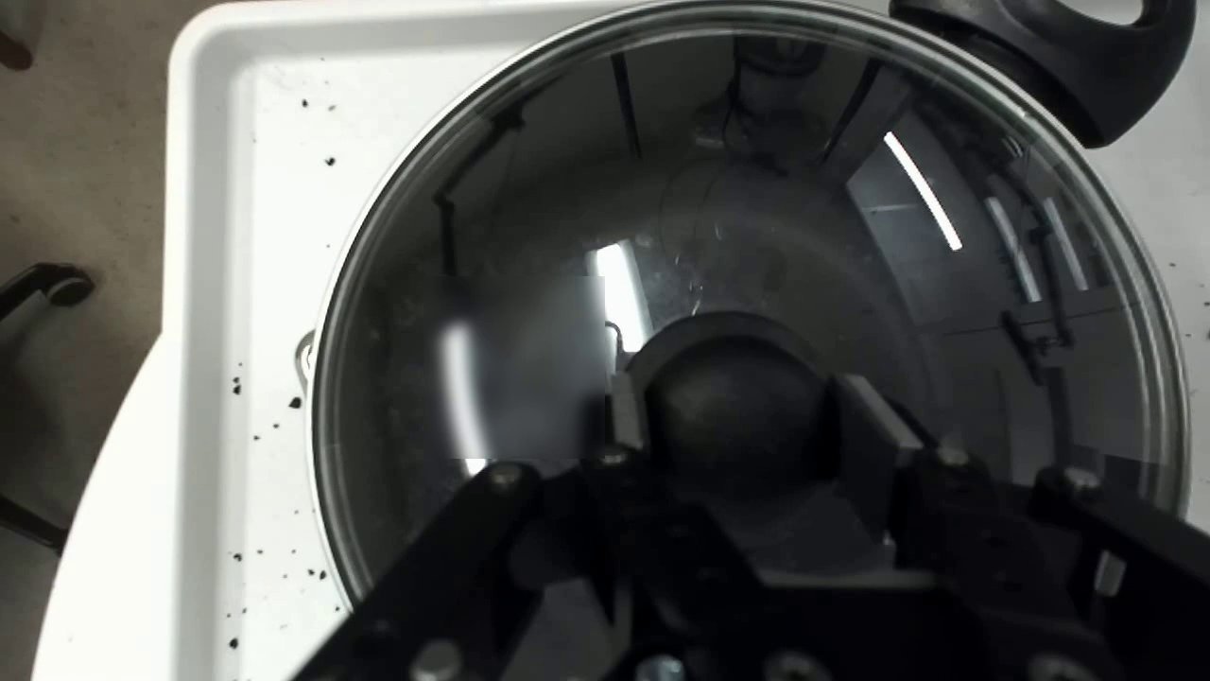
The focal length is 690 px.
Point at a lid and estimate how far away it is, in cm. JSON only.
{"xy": [753, 157], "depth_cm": 21.5}
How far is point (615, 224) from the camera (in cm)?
21.3
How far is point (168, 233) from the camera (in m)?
0.319
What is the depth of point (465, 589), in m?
0.092
